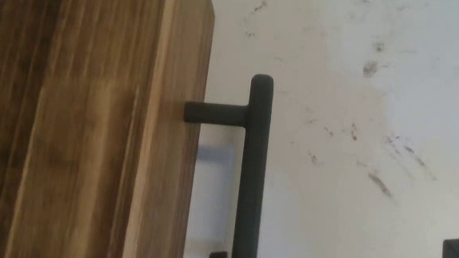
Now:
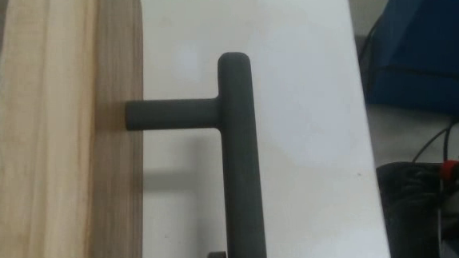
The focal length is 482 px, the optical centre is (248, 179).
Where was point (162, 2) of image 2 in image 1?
out of view
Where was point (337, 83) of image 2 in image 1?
out of view
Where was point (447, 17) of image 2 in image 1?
out of view
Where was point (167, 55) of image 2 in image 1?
out of view
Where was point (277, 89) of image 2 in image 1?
out of view
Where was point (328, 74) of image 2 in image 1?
out of view
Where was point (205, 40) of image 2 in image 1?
out of view
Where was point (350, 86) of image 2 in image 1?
out of view
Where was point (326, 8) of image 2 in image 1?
out of view
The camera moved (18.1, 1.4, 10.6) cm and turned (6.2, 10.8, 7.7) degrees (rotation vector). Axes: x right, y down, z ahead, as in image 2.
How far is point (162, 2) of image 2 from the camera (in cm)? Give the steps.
Same point in image 1: out of view, so can't triangulate
Depth ≈ 31.6 cm
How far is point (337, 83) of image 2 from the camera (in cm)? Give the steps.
Same point in image 1: out of view, so can't triangulate
Depth ≈ 30.3 cm
